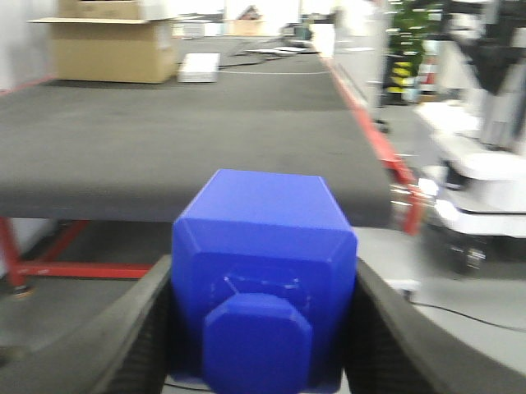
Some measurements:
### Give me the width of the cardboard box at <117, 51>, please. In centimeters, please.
22.9 cm

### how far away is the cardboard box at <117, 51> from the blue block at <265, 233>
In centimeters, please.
174.8 cm

